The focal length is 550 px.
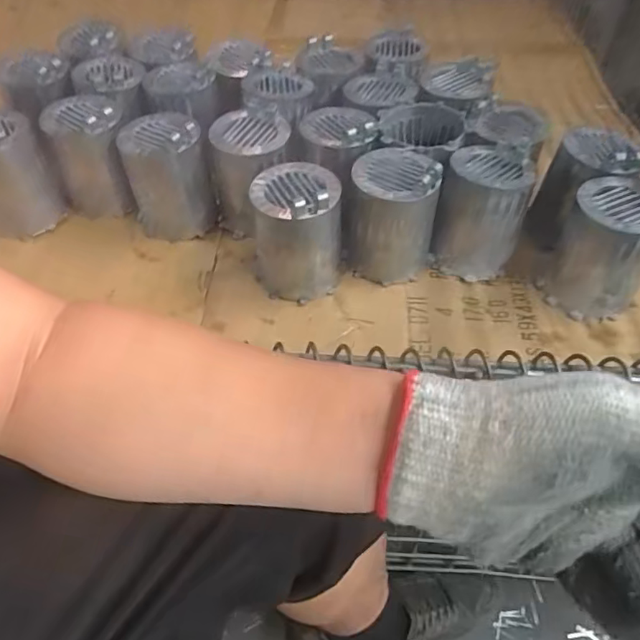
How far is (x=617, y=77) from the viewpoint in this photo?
1.188m

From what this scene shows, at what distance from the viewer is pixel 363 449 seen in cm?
24.8

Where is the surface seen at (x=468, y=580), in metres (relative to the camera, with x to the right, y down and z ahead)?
(0.189, 0.330, 0.693)

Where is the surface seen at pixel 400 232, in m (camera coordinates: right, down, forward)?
(0.077, -0.083, 0.519)

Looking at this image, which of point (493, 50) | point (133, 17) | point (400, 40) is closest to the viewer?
point (400, 40)

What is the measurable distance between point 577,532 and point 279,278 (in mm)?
378

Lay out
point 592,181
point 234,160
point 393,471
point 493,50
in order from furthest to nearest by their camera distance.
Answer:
1. point 493,50
2. point 234,160
3. point 592,181
4. point 393,471

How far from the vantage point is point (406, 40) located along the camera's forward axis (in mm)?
691

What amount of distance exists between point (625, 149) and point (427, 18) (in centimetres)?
64.1

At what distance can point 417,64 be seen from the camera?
26.45 inches

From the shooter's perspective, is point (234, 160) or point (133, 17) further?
point (133, 17)

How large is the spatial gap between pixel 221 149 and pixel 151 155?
2.78 inches

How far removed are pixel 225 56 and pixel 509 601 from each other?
2.624 feet

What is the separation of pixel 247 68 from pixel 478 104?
0.289 meters

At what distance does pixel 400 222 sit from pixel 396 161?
7.5cm

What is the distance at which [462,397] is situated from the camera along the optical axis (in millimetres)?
237

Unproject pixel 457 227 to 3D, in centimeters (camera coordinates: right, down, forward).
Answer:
(14.0, -9.4, 55.8)

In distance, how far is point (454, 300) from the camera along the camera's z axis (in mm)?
566

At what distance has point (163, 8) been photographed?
3.787 ft

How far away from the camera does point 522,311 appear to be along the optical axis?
0.556 metres

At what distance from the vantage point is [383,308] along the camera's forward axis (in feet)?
1.804

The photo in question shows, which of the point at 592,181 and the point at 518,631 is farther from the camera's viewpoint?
the point at 518,631
